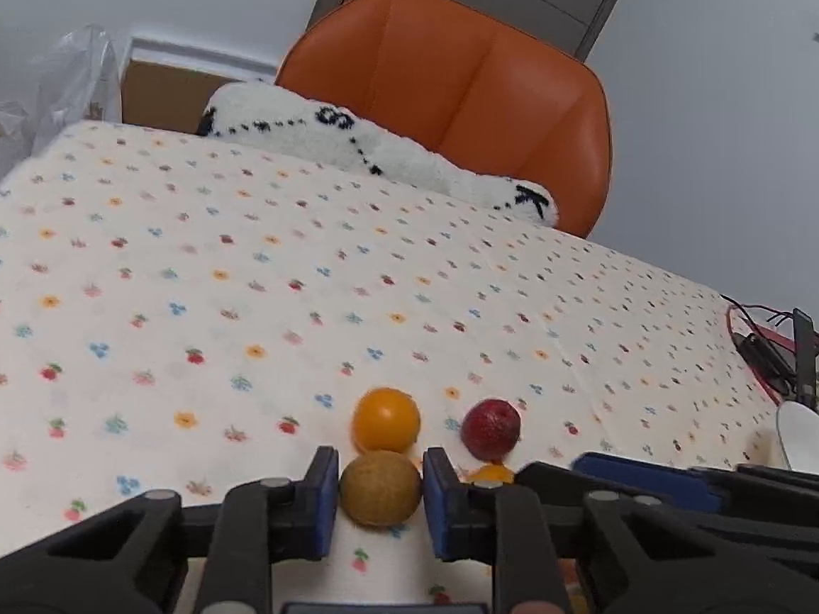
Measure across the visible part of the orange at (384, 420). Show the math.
Actual size ≈ 2.5 cm
Endpoints: (351, 420), (420, 421)
Apparent size = sqrt((420 - 351)^2 + (421 - 420)^2) = 69 px
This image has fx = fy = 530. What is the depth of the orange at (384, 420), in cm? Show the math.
Distance from the camera = focal length * actual size / apparent size = 530 * 2.5 / 69 = 19.2 cm
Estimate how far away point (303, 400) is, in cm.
20.0
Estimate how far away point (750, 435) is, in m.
0.33
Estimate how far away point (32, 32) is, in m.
1.08
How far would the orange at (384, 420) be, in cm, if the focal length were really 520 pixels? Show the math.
Distance from the camera = focal length * actual size / apparent size = 520 * 2.5 / 69 = 18.8 cm
